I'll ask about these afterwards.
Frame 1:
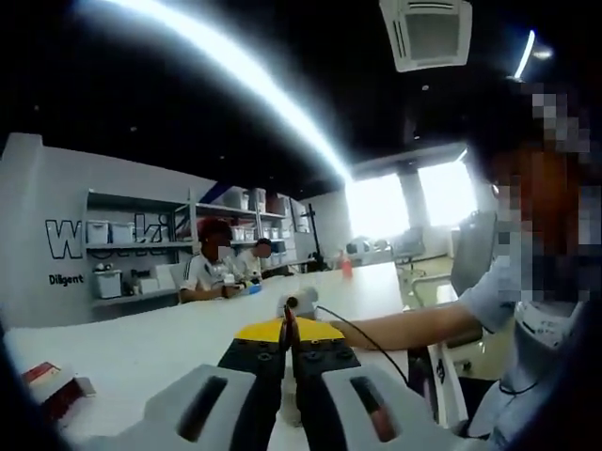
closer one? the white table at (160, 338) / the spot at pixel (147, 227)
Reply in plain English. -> Of the white table at (160, 338) and the spot at pixel (147, 227), nearest the camera position is the white table at (160, 338).
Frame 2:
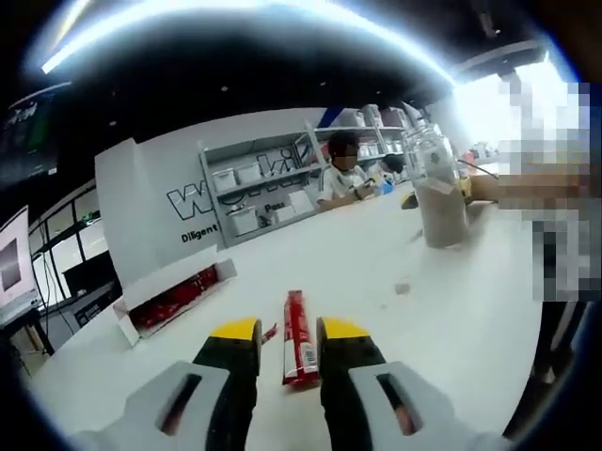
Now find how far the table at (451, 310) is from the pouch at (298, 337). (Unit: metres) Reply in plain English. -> From the pouch at (298, 337) to the table at (451, 310) it is 0.13 m.
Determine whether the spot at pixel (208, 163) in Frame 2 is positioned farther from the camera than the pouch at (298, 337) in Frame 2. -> Yes
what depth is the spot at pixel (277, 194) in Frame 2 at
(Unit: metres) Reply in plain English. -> The spot at pixel (277, 194) in Frame 2 is at a depth of 3.00 m.
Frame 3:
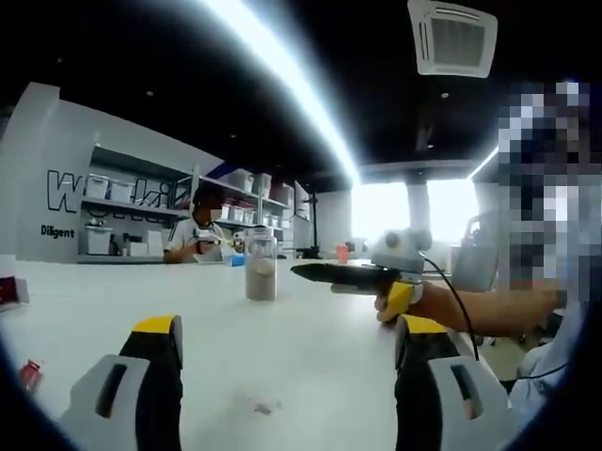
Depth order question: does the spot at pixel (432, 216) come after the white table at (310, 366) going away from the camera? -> Yes
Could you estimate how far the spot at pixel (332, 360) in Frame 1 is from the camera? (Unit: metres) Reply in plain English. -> The spot at pixel (332, 360) in Frame 1 has a depth from the camera of 0.07 m.
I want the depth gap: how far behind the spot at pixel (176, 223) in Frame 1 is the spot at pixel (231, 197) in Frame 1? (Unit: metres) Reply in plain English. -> Depth-wise, the spot at pixel (231, 197) in Frame 1 exceeds the spot at pixel (176, 223) in Frame 1 by 0.99 m.
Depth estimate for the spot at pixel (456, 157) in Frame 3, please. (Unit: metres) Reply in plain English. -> The camera is separated from the spot at pixel (456, 157) in Frame 3 by 3.17 m.
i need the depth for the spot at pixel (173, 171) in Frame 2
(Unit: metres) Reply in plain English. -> The spot at pixel (173, 171) in Frame 2 appears at a camera distance of 2.33 m.
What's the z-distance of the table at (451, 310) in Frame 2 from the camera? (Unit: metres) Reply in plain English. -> The estimated depth of the table at (451, 310) in Frame 2 from the camera is 0.11 m.
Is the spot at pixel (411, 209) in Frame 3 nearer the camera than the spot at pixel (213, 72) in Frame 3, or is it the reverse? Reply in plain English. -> Of the spot at pixel (411, 209) in Frame 3 and the spot at pixel (213, 72) in Frame 3, nearest the camera position is the spot at pixel (213, 72) in Frame 3.
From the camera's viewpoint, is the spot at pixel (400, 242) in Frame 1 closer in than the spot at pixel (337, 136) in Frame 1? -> No
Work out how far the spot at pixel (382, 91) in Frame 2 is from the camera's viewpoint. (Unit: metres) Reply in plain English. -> The z-distance from the camera to the spot at pixel (382, 91) in Frame 2 is 3.32 m.
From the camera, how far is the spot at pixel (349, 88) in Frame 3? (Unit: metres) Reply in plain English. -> The depth of the spot at pixel (349, 88) in Frame 3 is 2.11 m.
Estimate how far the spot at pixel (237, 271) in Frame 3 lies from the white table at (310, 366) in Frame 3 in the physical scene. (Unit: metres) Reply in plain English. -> The spot at pixel (237, 271) in Frame 3 lies at a distance from the white table at (310, 366) in Frame 3 of about 0.83 m.
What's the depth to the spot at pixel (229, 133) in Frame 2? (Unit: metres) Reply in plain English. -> Relative to the camera, the spot at pixel (229, 133) in Frame 2 sits at a depth of 2.69 m.
